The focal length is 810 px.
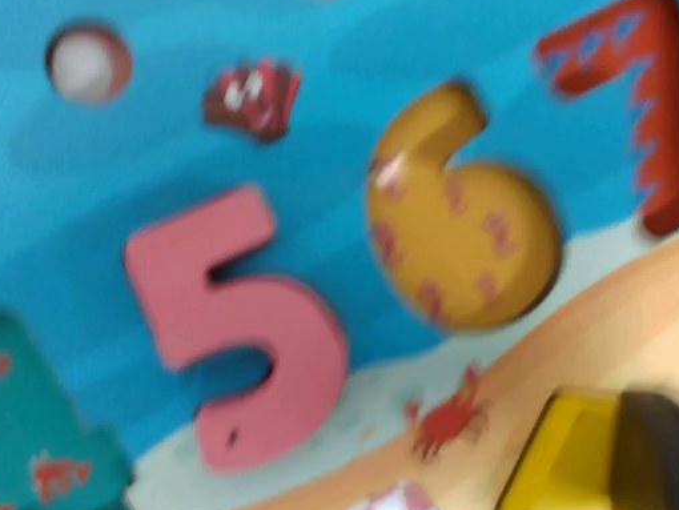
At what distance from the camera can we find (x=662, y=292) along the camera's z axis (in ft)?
0.404

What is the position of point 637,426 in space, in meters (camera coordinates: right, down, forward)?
(0.039, 0.022, 0.105)

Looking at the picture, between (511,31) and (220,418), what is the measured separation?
67 mm

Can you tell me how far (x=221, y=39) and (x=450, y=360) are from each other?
0.183 ft

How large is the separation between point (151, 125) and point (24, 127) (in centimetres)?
1.5

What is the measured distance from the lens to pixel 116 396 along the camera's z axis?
0.112m

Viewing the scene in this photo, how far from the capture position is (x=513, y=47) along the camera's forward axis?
0.114 meters

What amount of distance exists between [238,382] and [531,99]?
2.30 inches

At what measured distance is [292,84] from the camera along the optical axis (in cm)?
10.9

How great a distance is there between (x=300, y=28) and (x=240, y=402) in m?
0.051

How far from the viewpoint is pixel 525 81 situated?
4.57 inches

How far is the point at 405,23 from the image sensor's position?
110 millimetres

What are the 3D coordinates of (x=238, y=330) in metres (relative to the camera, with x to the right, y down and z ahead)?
(-0.013, 0.010, 0.108)

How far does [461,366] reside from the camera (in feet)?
0.395

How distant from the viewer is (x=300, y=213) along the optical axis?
0.112 m

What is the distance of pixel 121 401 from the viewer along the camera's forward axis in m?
0.113

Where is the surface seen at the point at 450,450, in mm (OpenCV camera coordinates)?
(17, 29, 121)
